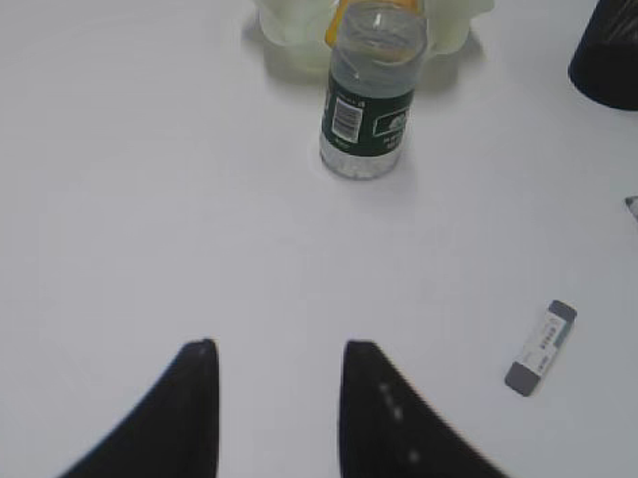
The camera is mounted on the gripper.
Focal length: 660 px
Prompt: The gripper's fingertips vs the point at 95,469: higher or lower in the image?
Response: higher

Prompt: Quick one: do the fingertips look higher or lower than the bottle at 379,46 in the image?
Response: lower

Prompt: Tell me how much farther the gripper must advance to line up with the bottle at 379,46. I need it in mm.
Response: 309

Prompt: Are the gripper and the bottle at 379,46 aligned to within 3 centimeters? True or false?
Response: false

